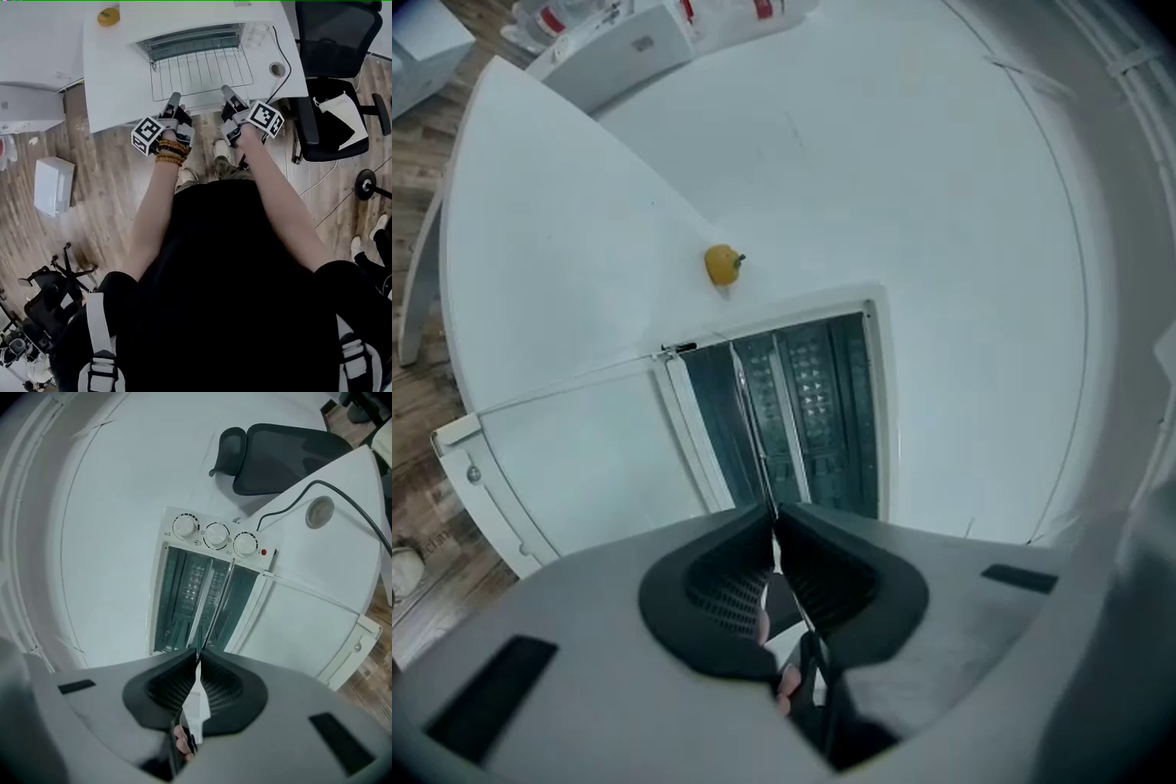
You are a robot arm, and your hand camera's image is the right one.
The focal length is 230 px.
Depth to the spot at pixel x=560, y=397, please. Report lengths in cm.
12.9 cm
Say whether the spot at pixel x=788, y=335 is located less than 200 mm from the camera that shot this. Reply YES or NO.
NO
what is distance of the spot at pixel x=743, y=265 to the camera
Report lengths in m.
0.580 m
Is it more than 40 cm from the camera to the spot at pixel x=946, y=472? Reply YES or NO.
YES
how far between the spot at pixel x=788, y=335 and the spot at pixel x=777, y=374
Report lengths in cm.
19.6 cm
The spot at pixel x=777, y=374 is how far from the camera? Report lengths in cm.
30.5 cm
